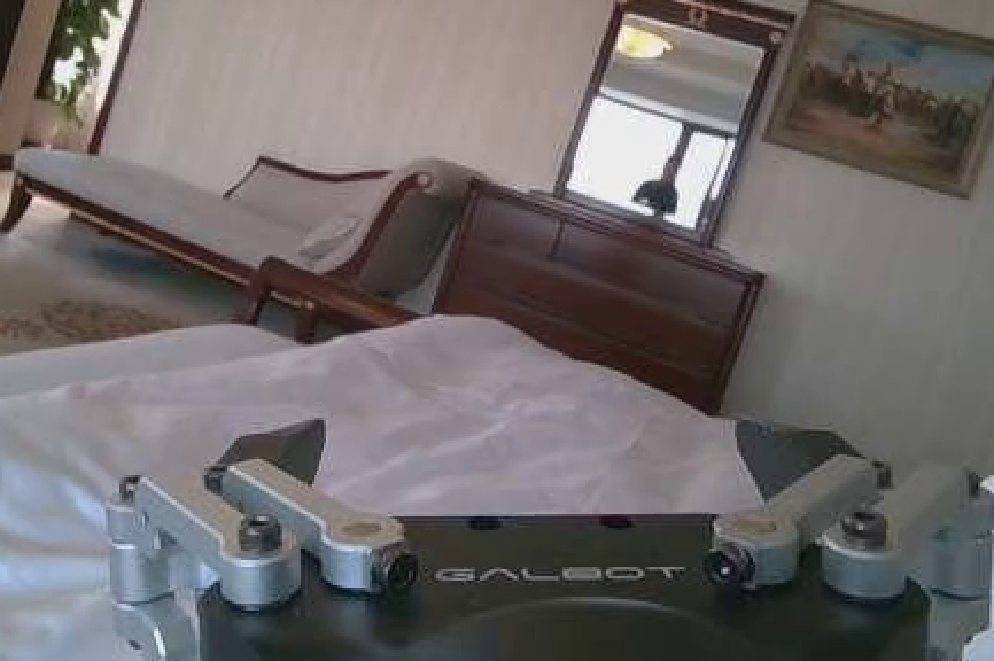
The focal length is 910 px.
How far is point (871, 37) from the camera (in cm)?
350.1
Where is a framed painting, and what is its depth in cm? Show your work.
Pixel: (896, 97)
Endpoints: (791, 63), (993, 124)
Span in the image = sqrt((993 - 791)^2 + (124 - 63)^2) = 211 px
Real span: about 77.2 cm
Depth = focal length * real span / span in the image = 910 * 77.2 / 211 = 332.9 cm
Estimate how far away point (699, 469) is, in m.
1.33
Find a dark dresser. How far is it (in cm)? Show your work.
Pixel: (614, 292)
Endpoints: (458, 237), (740, 342)
Span in the image = sqrt((740 - 458)^2 + (342 - 237)^2) = 301 px
Real span: about 110.6 cm
Depth = focal length * real span / span in the image = 910 * 110.6 / 301 = 334.4 cm
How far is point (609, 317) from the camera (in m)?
3.31
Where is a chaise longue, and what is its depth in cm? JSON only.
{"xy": [370, 230], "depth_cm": 331.3}
